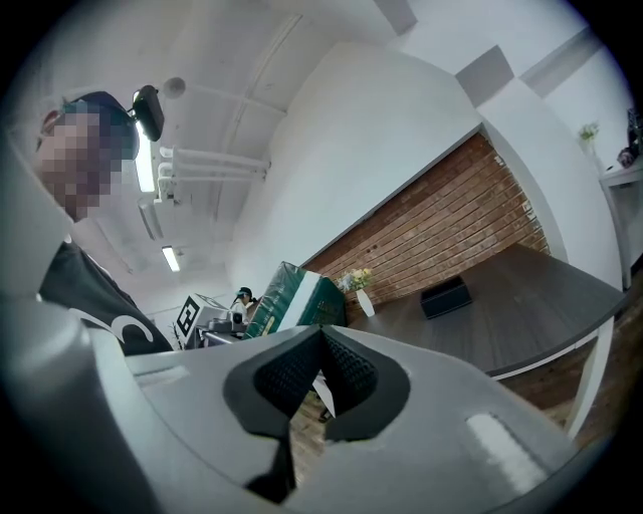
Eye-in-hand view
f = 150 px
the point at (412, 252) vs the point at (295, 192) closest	The point at (412, 252)
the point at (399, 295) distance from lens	42 inches
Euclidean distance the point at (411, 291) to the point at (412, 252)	11 inches
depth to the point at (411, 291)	39 inches
